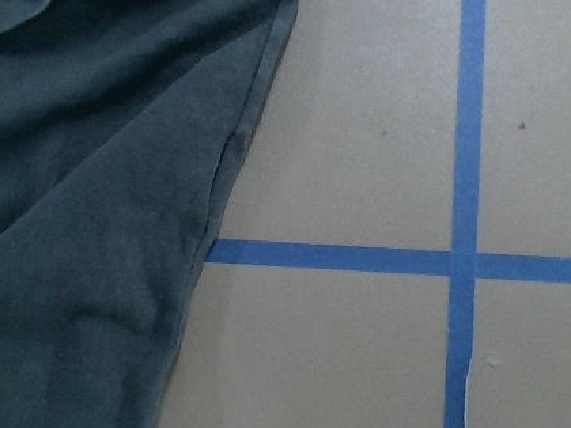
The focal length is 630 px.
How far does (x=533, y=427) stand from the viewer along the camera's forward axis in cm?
23.2

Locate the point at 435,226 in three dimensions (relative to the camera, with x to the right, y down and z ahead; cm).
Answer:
(6.0, 0.5, 25.0)

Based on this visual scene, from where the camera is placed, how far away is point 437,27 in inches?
10.45

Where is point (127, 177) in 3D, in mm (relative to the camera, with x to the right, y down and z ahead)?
(-63, -15, 253)

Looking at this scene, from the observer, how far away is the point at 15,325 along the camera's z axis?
248mm

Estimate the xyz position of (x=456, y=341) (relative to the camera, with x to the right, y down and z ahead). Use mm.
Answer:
(66, 50, 241)

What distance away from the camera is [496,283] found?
9.58 inches

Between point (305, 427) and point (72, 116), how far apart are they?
0.159 m

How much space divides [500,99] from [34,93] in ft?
0.639

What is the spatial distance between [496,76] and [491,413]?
134mm

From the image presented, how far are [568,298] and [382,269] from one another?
0.236 ft

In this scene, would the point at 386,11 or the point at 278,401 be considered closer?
the point at 278,401

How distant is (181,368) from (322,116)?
0.388ft

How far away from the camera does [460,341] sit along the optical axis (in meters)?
0.240

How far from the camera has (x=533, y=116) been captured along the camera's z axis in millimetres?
255

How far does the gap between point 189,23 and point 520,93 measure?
0.140m

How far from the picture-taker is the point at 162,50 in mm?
269

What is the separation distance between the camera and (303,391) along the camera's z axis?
0.795 feet

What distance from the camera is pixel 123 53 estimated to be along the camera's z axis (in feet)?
0.889
